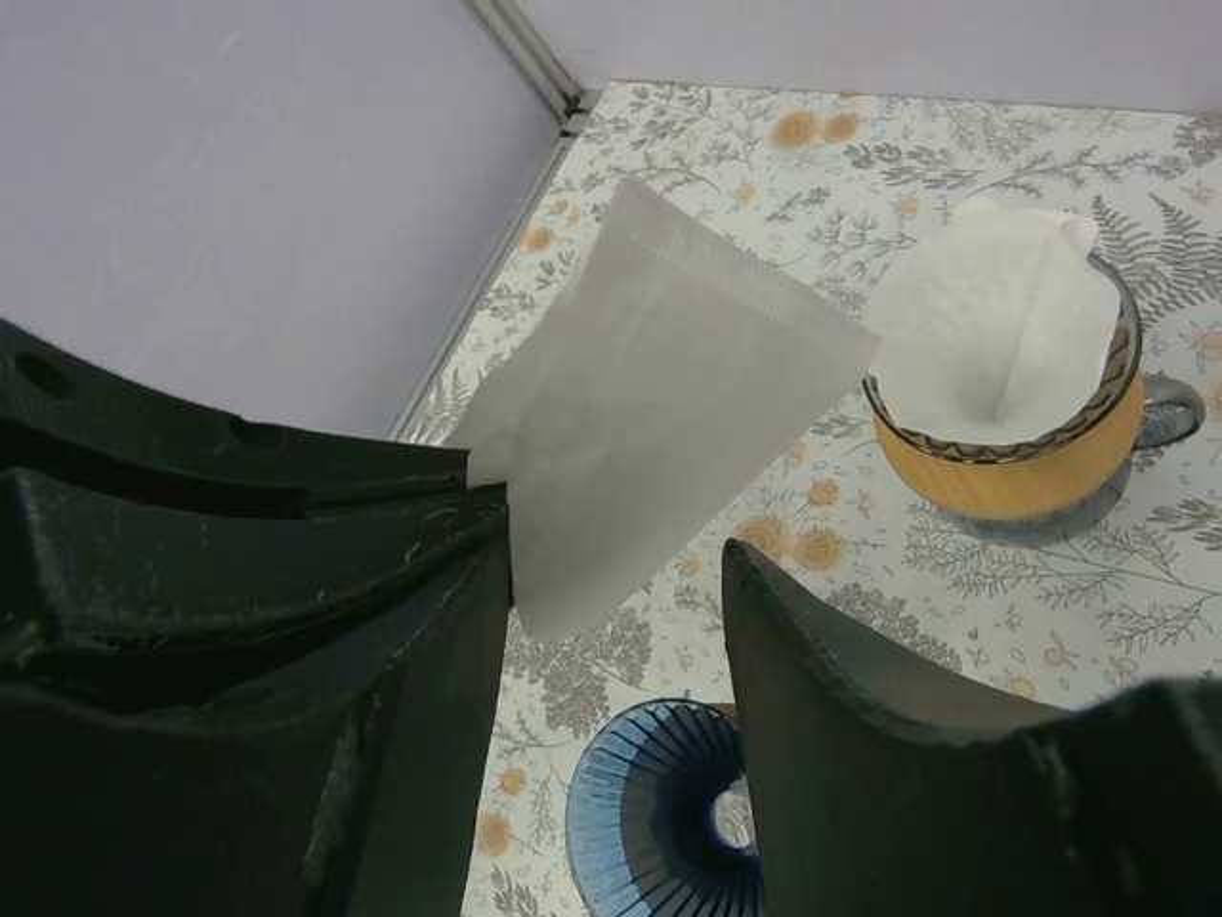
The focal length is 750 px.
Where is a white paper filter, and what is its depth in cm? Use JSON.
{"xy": [995, 316], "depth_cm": 35.0}
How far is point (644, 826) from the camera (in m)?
0.322
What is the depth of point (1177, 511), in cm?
40.2
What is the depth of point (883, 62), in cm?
56.3
